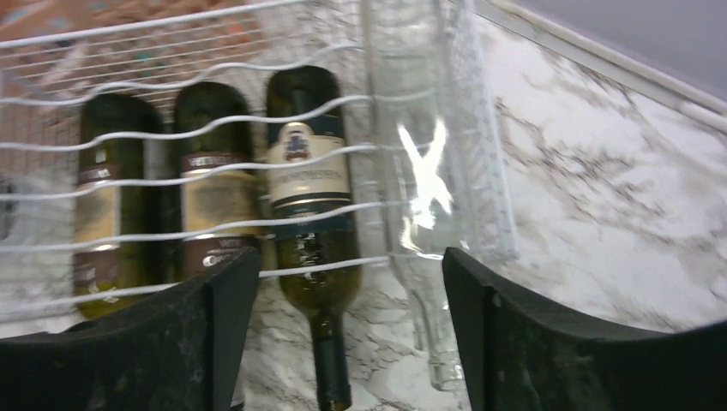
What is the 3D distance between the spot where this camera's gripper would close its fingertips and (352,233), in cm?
16.6

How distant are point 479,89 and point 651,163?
25.2cm

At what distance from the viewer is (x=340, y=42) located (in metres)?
0.422

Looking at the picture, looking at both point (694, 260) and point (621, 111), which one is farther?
point (621, 111)

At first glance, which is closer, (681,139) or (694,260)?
(694,260)

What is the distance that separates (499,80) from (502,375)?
1.237ft

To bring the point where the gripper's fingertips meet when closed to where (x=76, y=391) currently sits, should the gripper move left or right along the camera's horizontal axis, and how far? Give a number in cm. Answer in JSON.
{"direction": "left", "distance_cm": 3.9}

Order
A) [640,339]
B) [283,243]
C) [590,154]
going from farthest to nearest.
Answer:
[590,154], [283,243], [640,339]

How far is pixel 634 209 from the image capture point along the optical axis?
14.28 inches

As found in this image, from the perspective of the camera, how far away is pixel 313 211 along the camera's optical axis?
0.978 ft

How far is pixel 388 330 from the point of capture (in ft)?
1.165

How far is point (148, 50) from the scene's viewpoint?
313mm

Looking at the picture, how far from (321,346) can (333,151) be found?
0.532ft

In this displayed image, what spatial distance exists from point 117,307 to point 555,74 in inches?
18.74

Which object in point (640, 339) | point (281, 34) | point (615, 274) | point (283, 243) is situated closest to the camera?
point (640, 339)

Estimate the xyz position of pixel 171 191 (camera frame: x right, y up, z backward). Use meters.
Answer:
(-0.171, 0.015, -0.327)

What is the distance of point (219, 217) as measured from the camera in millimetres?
307

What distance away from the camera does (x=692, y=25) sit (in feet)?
1.108

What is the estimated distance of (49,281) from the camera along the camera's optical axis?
1.269 ft

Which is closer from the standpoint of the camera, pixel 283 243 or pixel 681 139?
pixel 283 243

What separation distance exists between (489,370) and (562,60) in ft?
1.342

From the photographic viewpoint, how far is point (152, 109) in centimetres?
35.6

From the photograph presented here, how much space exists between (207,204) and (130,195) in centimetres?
7.5

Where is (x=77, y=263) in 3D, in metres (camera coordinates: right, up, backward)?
(-0.238, -0.046, -0.304)

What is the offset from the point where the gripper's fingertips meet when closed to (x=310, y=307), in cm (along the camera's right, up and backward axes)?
(-3.9, -6.3, -15.4)

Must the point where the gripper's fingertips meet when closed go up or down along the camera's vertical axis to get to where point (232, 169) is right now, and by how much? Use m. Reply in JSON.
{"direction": "up", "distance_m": 0.053}

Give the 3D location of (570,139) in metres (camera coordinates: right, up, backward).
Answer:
(0.212, 0.071, -0.382)
